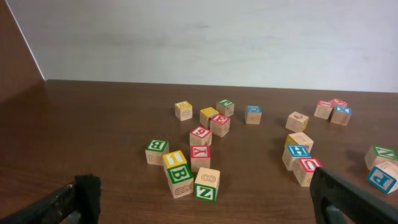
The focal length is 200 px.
Question: depth from camera for the wall @ 205,37
I need it in inches. Leave out the unit.
Answer: 21.8

Question: Tell me if the spot at pixel 255,122 is farther away than the spot at pixel 61,173. Write 1 for yes and 0 for no.
Answer: 1

Question: Camera distance of the spot at pixel 139,204 (inches)? Leave out the unit.
Answer: 10.7

